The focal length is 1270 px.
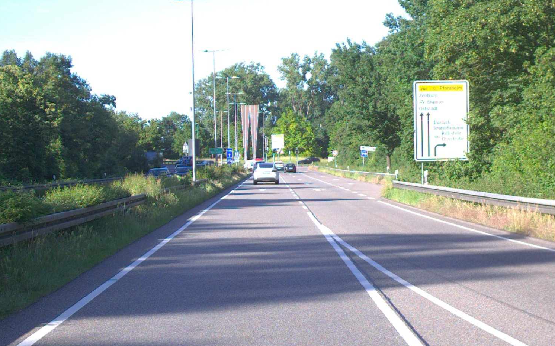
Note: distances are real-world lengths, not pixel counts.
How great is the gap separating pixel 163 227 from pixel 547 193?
10.5m

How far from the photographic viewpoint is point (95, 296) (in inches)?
601

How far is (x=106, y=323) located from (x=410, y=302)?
3.95m

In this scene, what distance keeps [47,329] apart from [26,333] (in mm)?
301

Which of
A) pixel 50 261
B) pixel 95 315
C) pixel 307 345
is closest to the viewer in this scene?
pixel 307 345

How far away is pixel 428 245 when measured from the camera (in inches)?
978

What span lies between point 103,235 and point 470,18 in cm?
2854

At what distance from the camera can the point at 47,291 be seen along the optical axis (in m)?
15.6

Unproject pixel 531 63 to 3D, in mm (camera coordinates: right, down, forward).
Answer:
(10339, -4444, 52018)

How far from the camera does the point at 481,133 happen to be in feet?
167

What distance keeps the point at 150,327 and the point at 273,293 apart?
11.4 ft

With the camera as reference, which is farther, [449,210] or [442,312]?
[449,210]

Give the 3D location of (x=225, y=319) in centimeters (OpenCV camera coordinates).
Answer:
(-53, 150, 1318)

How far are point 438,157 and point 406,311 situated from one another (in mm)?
37692

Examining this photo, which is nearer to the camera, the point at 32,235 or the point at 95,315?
the point at 95,315

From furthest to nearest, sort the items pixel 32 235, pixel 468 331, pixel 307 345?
pixel 32 235
pixel 468 331
pixel 307 345

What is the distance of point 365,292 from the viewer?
15724mm

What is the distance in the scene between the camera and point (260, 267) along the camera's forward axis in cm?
1953

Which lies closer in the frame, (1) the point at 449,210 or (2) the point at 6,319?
(2) the point at 6,319

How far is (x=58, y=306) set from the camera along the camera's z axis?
1425 centimetres

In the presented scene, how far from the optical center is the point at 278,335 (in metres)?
11.8

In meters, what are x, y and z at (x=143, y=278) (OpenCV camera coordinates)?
(-1.87, 1.47, 17.80)

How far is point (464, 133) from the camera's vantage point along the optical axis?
51.3 meters
